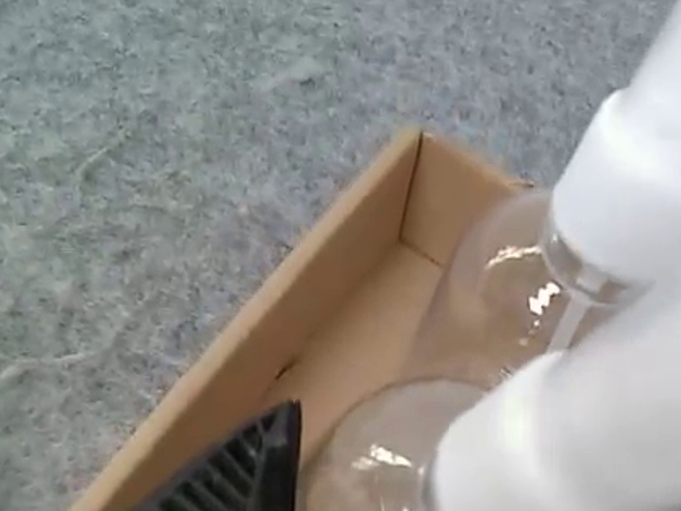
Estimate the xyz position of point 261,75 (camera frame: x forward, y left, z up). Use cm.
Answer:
(35.6, 3.7, 8.5)

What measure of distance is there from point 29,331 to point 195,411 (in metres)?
0.10

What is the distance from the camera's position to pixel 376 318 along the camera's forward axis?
0.948 feet

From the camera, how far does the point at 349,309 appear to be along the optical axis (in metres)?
0.29

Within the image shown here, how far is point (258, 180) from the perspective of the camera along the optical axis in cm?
32.2

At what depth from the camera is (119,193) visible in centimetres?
30.7

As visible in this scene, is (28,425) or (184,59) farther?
(184,59)

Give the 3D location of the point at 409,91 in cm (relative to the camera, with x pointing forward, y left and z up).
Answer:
(36.3, -3.4, 8.0)

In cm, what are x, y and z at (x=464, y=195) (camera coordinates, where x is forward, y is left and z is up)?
(27.8, -4.7, 2.3)

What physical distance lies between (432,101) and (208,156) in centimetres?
11.3

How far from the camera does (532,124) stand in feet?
1.18

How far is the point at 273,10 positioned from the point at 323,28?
27 mm

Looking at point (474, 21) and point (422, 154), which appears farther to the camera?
point (474, 21)

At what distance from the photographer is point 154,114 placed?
0.33 m

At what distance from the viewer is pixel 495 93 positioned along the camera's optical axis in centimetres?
36.7

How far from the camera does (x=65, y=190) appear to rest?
304mm

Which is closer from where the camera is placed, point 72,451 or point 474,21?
point 72,451

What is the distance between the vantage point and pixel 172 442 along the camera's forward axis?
0.20 m

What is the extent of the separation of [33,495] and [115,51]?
0.20 meters

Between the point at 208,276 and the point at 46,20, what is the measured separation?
15.5 centimetres

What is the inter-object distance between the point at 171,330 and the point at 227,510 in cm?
17.8
